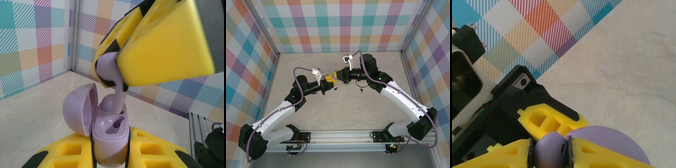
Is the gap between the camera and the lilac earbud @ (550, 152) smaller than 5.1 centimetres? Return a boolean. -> false
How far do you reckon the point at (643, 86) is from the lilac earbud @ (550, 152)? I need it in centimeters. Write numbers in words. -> forty-five centimetres
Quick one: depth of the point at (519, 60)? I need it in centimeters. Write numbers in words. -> seventy-two centimetres
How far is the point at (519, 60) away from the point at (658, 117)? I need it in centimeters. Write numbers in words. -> forty-five centimetres
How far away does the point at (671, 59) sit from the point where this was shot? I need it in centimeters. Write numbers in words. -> fifty centimetres
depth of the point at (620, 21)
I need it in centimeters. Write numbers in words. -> sixty-five centimetres
